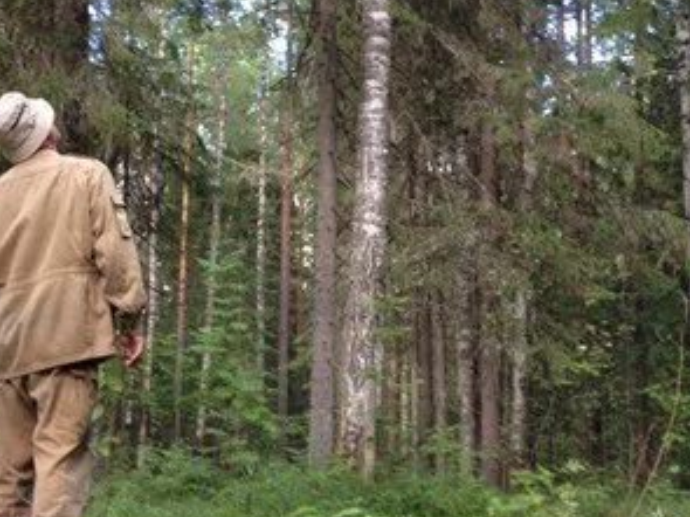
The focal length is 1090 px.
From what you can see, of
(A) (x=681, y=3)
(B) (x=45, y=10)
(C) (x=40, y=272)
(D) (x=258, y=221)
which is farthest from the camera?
(D) (x=258, y=221)

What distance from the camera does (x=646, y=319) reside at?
20854 mm

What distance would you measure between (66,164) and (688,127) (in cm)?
1629

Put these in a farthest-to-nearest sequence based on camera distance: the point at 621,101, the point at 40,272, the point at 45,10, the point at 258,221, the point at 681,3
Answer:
the point at 258,221 → the point at 681,3 → the point at 621,101 → the point at 45,10 → the point at 40,272

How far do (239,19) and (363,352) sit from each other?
500 centimetres

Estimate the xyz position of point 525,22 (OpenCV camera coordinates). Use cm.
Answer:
(213, -279, 1260)

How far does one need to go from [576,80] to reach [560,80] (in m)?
0.17

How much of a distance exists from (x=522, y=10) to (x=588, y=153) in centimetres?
216

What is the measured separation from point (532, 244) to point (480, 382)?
3945mm

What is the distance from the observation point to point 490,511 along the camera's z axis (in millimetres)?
5210

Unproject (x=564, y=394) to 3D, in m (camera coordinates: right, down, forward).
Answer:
(4.49, 2.75, 22.25)

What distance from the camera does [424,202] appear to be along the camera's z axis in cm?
1090

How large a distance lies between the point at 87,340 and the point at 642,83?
15681mm

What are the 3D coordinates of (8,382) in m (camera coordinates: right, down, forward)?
(-1.32, 0.48, 4.45)

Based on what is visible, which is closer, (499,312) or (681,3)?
(499,312)

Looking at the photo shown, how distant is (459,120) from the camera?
36.2 ft

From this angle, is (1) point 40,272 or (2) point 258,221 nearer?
(1) point 40,272

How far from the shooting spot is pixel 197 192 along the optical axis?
10842 millimetres

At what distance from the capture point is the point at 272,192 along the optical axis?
32.9m

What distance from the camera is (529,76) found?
10749 millimetres

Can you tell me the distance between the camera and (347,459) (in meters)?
8.08

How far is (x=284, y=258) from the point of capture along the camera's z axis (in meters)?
29.6

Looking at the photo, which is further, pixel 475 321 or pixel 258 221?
pixel 258 221
